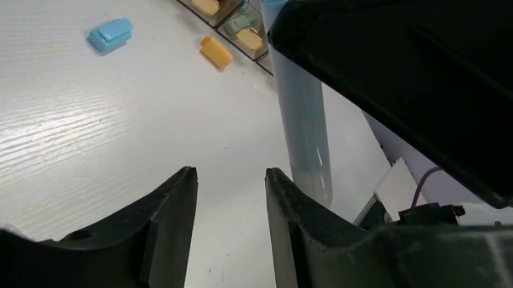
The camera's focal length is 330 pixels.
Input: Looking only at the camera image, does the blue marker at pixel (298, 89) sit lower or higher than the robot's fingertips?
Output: higher
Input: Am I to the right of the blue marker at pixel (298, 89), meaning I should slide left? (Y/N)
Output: N
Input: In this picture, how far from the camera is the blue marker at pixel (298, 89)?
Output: 0.099 meters
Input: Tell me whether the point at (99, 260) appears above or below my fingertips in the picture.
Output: below
